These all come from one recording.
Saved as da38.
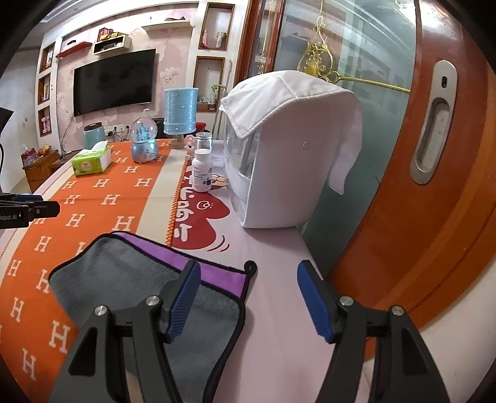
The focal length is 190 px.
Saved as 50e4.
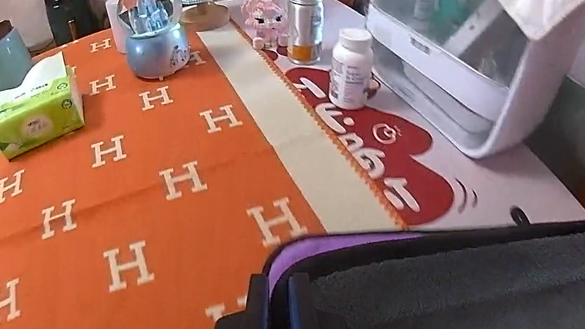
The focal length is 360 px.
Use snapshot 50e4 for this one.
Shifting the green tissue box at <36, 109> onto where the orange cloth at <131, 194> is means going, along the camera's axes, 0.157 m to the right, 0.111 m down and 0.022 m back.
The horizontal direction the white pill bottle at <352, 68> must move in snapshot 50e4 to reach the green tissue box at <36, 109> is left.
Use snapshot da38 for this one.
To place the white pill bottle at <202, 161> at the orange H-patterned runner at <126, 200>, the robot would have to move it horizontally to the left in the image.
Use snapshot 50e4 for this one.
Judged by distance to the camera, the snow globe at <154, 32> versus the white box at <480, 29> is farther.
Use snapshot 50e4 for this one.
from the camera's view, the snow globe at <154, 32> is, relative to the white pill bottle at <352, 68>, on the left.
